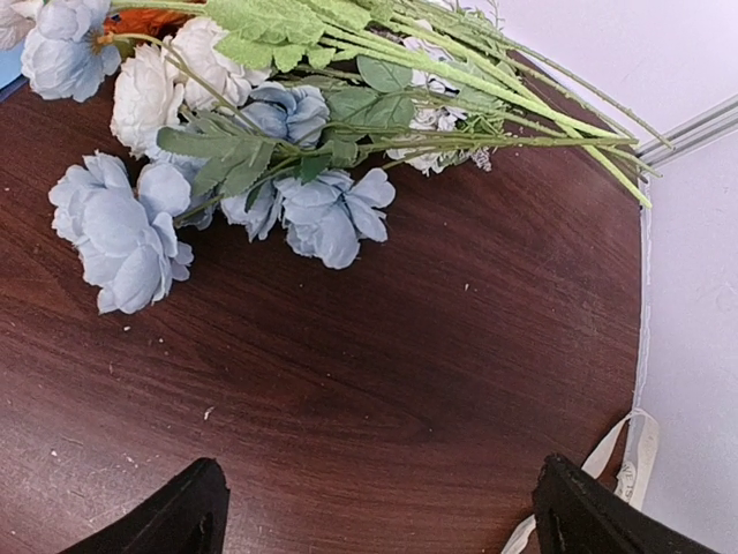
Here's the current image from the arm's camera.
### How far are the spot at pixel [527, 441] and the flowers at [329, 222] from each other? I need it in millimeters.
228 mm

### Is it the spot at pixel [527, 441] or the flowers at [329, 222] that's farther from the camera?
The spot at pixel [527, 441]

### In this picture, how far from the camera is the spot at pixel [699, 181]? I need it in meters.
0.403 m

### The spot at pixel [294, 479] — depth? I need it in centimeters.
20.8 cm

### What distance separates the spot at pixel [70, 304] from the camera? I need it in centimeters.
17.9 cm

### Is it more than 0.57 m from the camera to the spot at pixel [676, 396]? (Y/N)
N

